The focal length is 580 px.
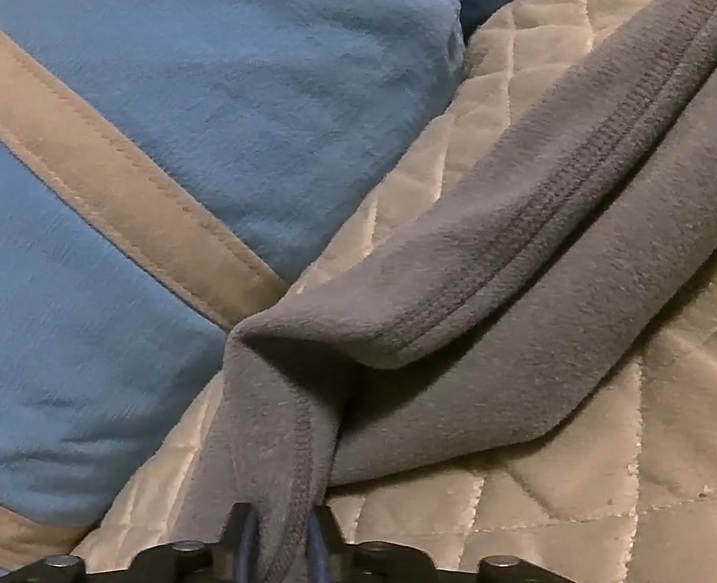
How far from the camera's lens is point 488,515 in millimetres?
128

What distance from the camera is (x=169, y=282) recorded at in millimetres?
284

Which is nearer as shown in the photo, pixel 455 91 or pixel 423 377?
pixel 423 377

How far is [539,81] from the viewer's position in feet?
0.723

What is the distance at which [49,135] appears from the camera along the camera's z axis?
0.856 ft

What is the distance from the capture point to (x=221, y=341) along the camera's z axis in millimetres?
306

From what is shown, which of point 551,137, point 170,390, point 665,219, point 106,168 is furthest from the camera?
point 170,390

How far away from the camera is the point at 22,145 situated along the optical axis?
25.9 centimetres

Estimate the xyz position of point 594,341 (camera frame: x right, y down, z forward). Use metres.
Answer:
(0.053, 0.009, 0.120)

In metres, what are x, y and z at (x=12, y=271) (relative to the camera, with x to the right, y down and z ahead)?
(-0.178, -0.016, 0.261)

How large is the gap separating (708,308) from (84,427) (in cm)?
29.7

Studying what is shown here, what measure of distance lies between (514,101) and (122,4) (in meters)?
0.206

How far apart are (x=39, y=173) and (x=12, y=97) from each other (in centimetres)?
5.1

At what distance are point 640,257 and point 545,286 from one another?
0.079 ft

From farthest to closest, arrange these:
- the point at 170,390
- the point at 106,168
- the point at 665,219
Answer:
the point at 170,390
the point at 106,168
the point at 665,219

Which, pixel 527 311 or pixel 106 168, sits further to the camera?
pixel 106 168

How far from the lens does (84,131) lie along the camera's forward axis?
26.3 centimetres

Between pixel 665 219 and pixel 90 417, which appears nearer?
pixel 665 219

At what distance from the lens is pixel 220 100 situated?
27.2cm

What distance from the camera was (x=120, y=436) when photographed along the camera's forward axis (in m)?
0.297

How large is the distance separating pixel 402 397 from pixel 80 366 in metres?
0.204

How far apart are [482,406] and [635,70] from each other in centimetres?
9.4

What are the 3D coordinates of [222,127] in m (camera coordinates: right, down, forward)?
(-0.065, -0.083, 0.274)
